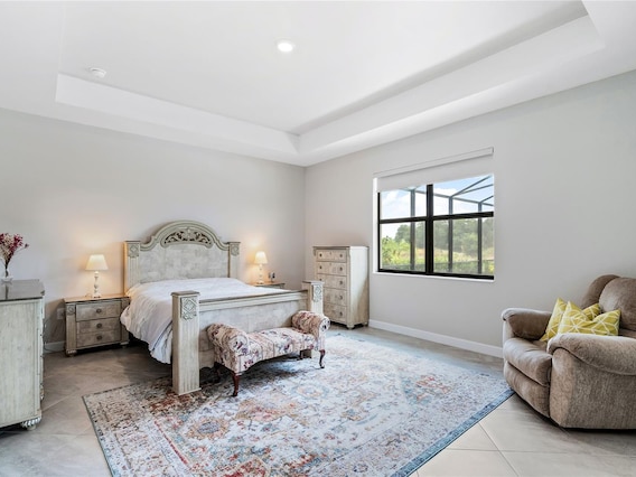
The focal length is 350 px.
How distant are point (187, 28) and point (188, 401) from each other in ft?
9.65

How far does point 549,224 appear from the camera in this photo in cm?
344

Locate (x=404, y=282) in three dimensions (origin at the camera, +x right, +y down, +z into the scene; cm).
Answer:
(120, 61, 484)

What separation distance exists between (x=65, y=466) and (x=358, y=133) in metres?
4.17

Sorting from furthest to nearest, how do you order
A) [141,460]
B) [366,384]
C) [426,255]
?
[426,255], [366,384], [141,460]

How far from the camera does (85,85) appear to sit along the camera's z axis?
379 cm

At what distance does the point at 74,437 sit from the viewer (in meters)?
2.30

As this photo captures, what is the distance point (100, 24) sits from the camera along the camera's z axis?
2.77 metres

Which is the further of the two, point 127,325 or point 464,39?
point 127,325

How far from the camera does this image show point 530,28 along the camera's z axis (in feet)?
9.12

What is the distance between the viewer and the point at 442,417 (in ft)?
8.26

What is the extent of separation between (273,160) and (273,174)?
228mm

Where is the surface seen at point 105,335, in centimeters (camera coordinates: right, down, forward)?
(-247, 113, 418)

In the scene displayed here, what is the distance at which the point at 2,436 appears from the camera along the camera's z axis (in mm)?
2312

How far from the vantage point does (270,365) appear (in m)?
3.61

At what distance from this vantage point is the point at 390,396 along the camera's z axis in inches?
113

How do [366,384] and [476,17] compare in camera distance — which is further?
[366,384]

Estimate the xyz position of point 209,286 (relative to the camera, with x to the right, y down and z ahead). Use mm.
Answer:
(-1379, 609, 4565)

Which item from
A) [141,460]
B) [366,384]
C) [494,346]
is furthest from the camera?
[494,346]

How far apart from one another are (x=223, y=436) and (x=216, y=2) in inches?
116

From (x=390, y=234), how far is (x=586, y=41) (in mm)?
3128

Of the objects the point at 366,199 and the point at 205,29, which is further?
the point at 366,199

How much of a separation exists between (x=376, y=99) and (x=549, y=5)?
1.96 meters
